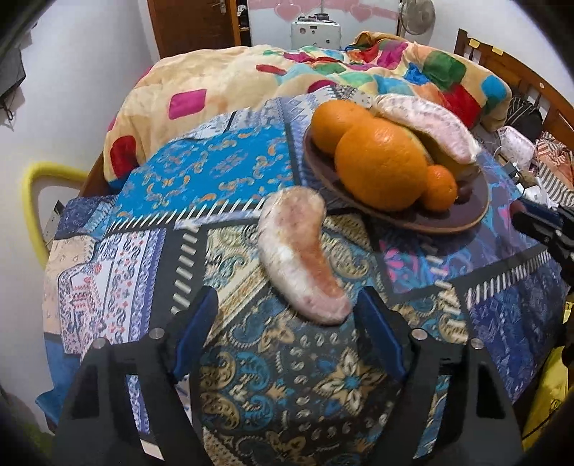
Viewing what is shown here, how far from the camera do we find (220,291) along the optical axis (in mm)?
136

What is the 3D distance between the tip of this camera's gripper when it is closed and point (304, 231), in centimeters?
3.7

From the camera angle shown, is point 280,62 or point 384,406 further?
point 280,62

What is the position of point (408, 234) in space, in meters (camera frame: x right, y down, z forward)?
(0.092, 0.003, 0.150)

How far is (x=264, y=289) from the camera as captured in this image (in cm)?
13.6

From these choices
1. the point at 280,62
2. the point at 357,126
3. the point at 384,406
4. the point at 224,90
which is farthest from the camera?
the point at 280,62

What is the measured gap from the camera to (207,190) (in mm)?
188

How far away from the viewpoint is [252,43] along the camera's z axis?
134.9cm

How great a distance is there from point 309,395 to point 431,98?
2.173 feet

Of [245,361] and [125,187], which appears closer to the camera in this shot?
[245,361]

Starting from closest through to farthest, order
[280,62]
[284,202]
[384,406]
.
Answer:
[384,406]
[284,202]
[280,62]

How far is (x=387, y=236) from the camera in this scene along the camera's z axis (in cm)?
15.1

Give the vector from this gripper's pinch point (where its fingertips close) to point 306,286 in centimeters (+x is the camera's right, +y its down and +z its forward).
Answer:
(1.1, -0.4, -1.3)

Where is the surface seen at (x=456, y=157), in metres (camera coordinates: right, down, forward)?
(0.138, -0.060, 0.133)

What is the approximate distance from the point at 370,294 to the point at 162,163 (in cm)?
24.8

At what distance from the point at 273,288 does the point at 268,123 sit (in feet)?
1.06

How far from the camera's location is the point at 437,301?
11.8cm

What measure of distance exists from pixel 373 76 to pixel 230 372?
62.7 cm

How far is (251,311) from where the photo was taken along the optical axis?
0.13m

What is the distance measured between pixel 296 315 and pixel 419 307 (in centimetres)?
8.0

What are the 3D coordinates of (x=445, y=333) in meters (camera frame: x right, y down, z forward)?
(0.102, 0.066, 0.104)

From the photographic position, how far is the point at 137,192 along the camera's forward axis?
0.654 ft

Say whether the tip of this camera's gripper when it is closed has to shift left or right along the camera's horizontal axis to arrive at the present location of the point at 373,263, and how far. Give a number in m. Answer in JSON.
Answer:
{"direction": "right", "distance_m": 0.058}

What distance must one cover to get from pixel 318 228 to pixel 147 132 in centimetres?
51.6

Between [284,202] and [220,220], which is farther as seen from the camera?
[220,220]

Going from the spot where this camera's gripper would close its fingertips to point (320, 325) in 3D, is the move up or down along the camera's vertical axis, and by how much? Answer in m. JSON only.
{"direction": "down", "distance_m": 0.020}

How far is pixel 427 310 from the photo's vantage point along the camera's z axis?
0.12 m
